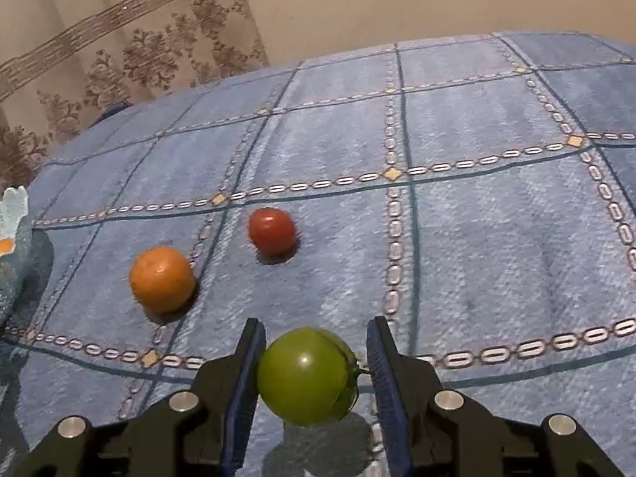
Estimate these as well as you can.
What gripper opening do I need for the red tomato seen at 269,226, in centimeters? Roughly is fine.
Around 3 cm
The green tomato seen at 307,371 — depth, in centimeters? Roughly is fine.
Around 9 cm
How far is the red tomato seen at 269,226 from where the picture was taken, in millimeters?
Around 208 mm
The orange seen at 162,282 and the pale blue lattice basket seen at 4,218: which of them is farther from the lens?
The pale blue lattice basket
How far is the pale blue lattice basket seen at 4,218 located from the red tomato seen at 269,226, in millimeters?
Around 332 mm
